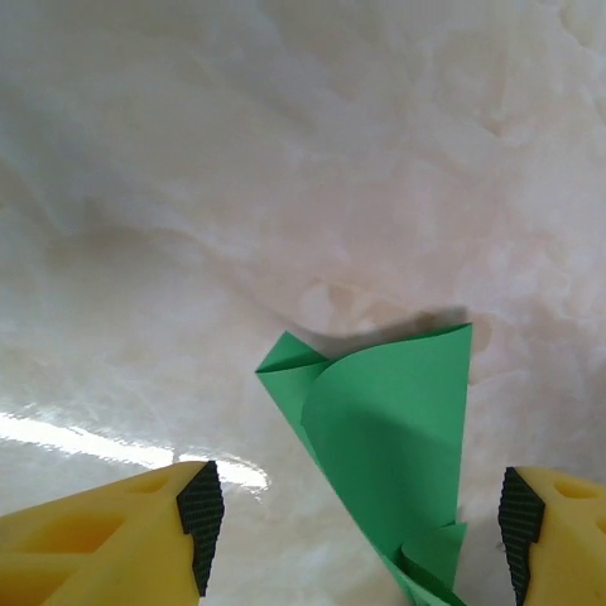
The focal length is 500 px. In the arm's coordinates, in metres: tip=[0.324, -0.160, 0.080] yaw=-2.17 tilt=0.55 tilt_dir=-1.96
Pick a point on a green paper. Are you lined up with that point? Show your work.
Green paper: pixel (385, 429)
Going straight down, the gripper lands at: (246, 357)
Gap right in the picture ≈ 0.048 m
Gap up in the picture ≈ -0.039 m
Picture right, in the arm's axes = (cos(yaw), sin(yaw)) = (cos(-2.17), sin(-2.17)) = (-0.564, -0.826)
Picture up, in the arm's axes = (-sin(yaw), cos(yaw)) = (0.826, -0.564)
Move = gap right · picture right + gap up · picture up = 0.048 · (-0.564, -0.826) + (-0.039) · (0.826, -0.564) = (-0.059, -0.018) m
Goal = tip + move = (0.324, -0.160) + (-0.059, -0.018) = (0.265, -0.178) m
Length of the move = √((-0.059)² + (-0.018)²) = 0.062 m
Lined up (within 0.02 m)? 0.062 ≥ 0.02, so no
